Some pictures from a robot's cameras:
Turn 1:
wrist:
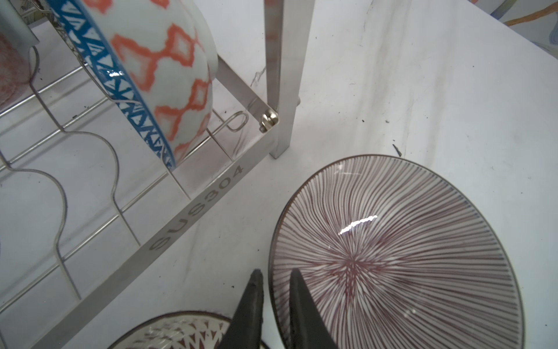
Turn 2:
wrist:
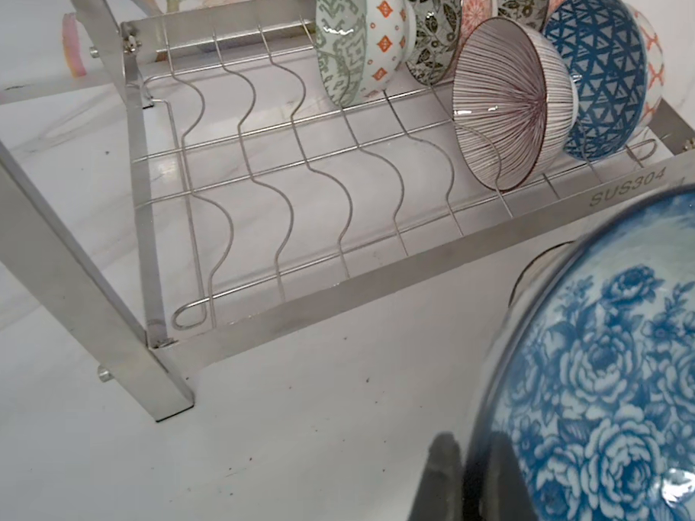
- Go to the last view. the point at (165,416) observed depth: 34.0 cm
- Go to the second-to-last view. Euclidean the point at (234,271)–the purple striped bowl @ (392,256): 11.6 cm
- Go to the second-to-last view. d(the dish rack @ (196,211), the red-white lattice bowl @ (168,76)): 7.0 cm
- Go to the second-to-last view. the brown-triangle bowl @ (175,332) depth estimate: 10.4 cm
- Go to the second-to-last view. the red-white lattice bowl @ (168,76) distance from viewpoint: 8.1 cm
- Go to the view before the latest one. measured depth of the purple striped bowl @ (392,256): 12.9 cm
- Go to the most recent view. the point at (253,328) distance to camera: 30.0 cm
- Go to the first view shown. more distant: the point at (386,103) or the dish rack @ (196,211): The point at (386,103)
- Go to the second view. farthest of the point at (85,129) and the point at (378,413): The point at (85,129)
